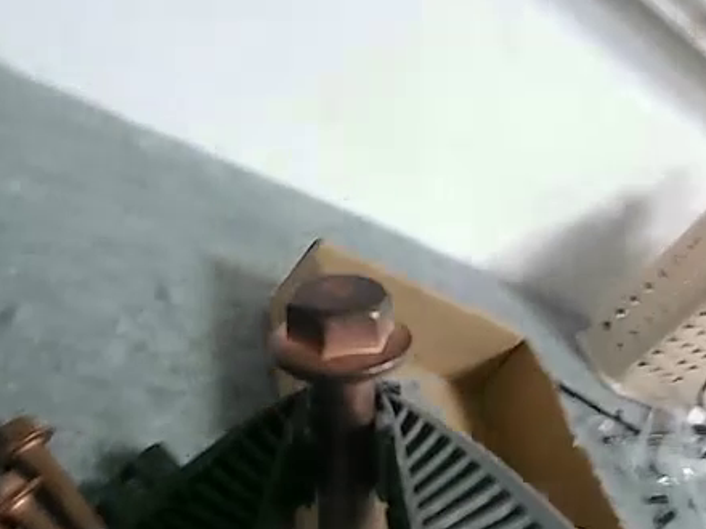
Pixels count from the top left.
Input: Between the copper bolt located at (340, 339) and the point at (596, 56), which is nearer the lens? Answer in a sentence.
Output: That would be the copper bolt located at (340, 339).
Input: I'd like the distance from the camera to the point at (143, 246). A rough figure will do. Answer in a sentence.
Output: It's 341mm away.
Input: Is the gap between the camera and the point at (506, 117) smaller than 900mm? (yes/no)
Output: yes
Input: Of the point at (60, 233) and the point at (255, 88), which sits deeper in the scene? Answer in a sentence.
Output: The point at (255, 88) is deeper.
